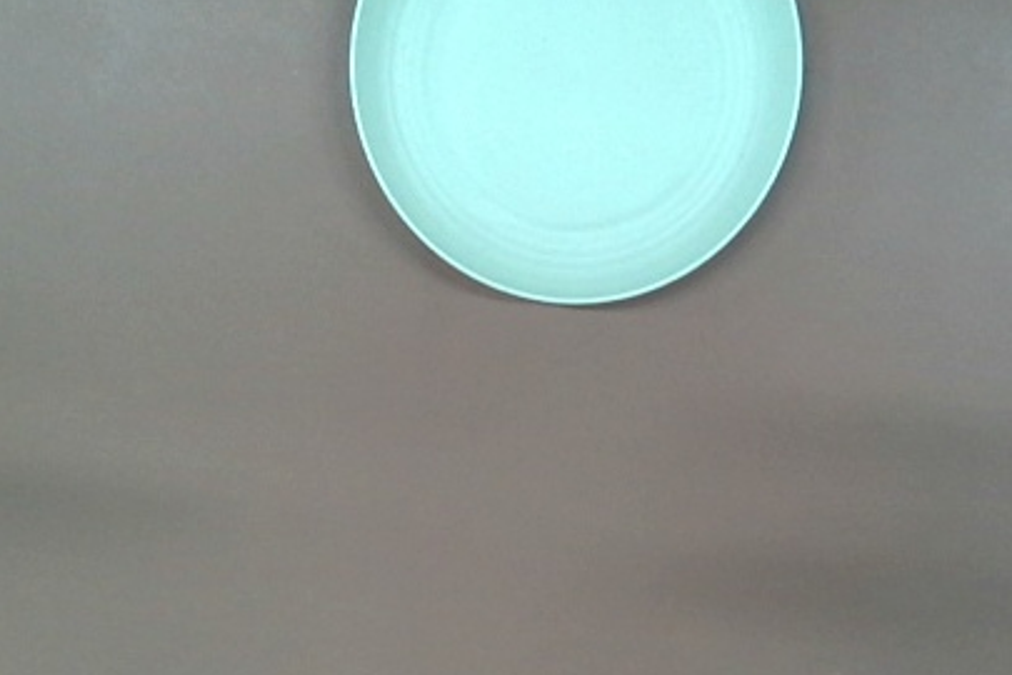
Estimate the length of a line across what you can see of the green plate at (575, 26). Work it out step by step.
Physical size ≈ 22.6 cm
Opposite edges: (351, 77), (800, 77)
Apparent size = 800 − 351 = 449 px
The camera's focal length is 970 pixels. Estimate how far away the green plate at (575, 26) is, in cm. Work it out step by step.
Distance = focal length × physical size / apparent size = 970 × 22.6 / 449 = 48.8 cm
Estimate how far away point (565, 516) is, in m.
0.569
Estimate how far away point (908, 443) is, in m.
0.556
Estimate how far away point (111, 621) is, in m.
0.589
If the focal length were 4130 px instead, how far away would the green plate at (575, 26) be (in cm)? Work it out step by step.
Distance = focal length × physical size / apparent size = 4130 × 22.6 / 449 = 207.9 cm
